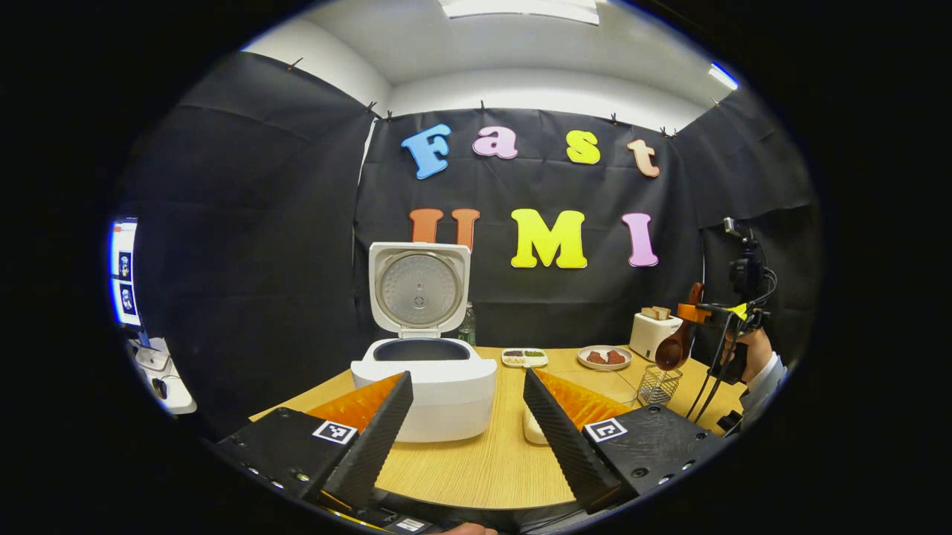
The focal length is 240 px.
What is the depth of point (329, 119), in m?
0.776
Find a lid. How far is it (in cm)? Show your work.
Pixel: (418, 277)
Opposite edges: (370, 290), (467, 290)
Size in the image = 467 - 370 = 97 px
Physical size ≈ 22.2 cm
Distance from the camera = focal length · physical size / size in the image = 240 · 22.2 / 97 = 54.9 cm
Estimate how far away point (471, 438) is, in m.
0.330
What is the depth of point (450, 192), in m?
1.125
